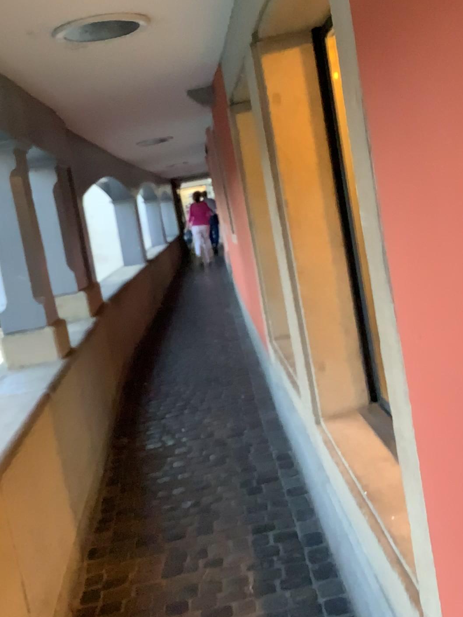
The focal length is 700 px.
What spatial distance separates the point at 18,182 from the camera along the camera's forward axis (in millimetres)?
3503

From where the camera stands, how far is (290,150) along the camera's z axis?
243 centimetres

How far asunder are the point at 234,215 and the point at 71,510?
208cm

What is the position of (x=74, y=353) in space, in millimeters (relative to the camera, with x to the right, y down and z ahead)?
(-891, 253, 3994)

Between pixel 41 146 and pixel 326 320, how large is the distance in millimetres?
2237

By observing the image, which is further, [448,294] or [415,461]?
[415,461]

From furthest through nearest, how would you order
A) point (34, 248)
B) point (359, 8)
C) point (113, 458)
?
point (113, 458) > point (34, 248) > point (359, 8)

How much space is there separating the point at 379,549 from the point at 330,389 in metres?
0.84

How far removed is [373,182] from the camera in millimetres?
1138

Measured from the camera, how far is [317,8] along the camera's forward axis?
1865 millimetres

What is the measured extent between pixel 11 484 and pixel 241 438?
2.07m

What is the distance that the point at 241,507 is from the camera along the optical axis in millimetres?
3192

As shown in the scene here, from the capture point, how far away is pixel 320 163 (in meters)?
2.45

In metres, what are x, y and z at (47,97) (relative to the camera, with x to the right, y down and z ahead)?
(-1.01, -1.16, 3.84)

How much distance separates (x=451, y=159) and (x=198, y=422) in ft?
12.8

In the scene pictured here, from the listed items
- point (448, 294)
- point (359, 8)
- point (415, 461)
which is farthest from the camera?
point (415, 461)

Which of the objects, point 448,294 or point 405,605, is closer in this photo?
point 448,294

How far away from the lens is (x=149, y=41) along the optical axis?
2.94 metres

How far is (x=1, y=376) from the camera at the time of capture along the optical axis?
3.36 m

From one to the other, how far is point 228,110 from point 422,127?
331cm

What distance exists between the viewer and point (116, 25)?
260cm

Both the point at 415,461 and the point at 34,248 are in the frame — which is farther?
the point at 34,248

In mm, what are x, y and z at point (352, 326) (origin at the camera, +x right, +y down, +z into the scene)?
(442, 67, 2548)
